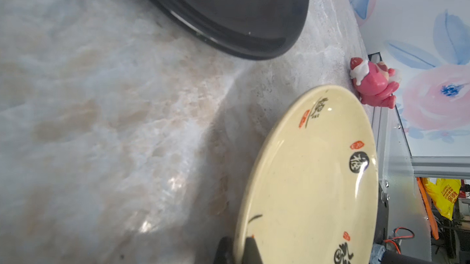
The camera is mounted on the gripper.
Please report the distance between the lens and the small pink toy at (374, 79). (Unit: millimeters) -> 231 mm
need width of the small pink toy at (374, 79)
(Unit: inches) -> 2.0 in
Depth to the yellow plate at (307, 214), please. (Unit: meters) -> 0.149 m
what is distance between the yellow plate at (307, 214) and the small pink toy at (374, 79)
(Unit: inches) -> 6.4 in
